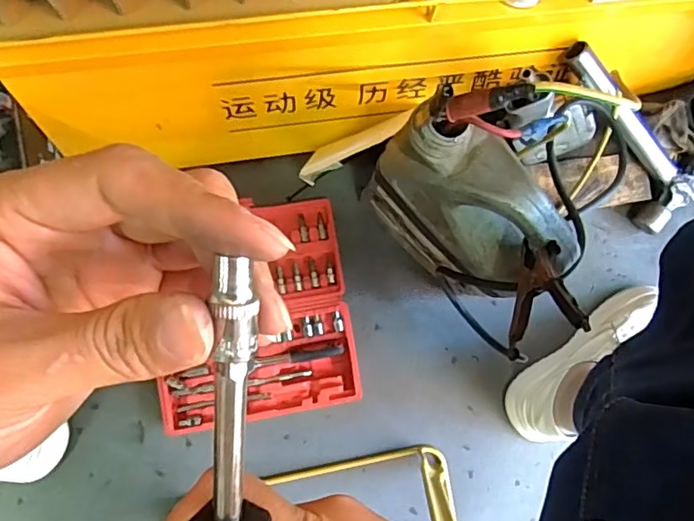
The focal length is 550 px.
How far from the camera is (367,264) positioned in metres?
0.727

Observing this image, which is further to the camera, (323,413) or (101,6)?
(323,413)

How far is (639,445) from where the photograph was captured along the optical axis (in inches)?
11.69

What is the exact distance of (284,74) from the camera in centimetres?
60.2

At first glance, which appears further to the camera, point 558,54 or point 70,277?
point 558,54

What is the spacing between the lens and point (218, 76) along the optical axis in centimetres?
59.4

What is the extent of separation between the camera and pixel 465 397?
0.728 m

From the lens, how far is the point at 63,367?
5.20 inches

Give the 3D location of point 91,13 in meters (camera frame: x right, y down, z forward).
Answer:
(-0.200, -0.195, 0.465)

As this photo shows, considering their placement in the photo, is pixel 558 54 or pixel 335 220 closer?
pixel 558 54

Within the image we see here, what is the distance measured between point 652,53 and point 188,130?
0.572m

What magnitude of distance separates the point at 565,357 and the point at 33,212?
67.1 cm

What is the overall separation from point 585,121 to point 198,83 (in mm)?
435

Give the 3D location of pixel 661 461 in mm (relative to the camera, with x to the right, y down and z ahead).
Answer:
(173, 110, 284)

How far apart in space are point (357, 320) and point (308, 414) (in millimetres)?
136

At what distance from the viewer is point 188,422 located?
691 mm

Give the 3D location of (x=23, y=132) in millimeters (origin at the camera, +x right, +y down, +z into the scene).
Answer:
(-323, -129, 599)

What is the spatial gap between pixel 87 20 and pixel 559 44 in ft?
1.566

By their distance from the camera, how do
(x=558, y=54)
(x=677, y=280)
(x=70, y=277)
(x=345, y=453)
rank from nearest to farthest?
(x=70, y=277) → (x=677, y=280) → (x=558, y=54) → (x=345, y=453)

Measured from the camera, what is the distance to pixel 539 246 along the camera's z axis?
1.531ft

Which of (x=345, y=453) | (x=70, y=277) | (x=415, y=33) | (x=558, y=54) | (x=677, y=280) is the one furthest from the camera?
(x=345, y=453)

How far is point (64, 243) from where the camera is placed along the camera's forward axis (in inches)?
5.89

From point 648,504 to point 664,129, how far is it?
0.566 m
